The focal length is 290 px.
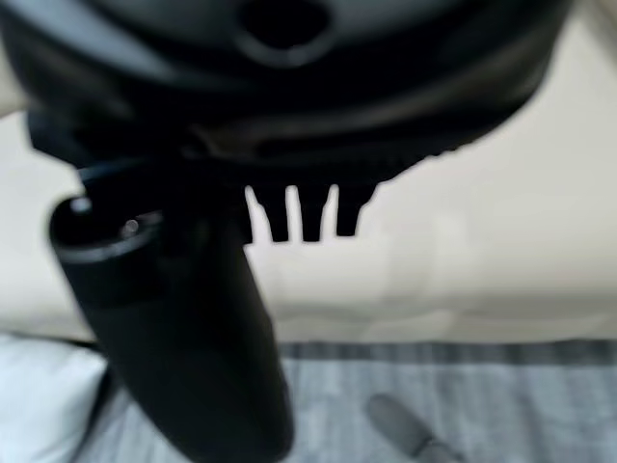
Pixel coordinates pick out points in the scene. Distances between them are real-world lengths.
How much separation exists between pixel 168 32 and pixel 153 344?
54 millimetres

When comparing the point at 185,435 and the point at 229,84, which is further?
the point at 185,435

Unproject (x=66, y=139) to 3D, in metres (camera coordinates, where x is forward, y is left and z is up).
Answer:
(0.050, 0.042, 0.018)

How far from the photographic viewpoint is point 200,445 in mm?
75

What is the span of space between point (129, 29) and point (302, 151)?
1.25 inches

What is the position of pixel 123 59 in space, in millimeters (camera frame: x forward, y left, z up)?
(42, 26, 26)

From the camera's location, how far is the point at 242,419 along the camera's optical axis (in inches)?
2.94

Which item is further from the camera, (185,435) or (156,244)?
(185,435)

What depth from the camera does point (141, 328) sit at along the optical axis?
2.22 inches

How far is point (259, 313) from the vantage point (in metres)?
0.073

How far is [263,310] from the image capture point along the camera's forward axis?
7.5 centimetres

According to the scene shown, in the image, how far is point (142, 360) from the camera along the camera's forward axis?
0.197ft

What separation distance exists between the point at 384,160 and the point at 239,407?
0.069 meters

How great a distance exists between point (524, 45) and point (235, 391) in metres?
0.090

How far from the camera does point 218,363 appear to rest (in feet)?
0.212

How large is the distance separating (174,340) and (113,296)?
15 millimetres

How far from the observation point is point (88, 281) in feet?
0.163

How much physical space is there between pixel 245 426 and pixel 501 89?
9.5 cm

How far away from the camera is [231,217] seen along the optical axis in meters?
0.065

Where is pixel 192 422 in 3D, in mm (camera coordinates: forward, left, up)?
(70, 28, -44)

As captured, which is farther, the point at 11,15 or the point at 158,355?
the point at 158,355
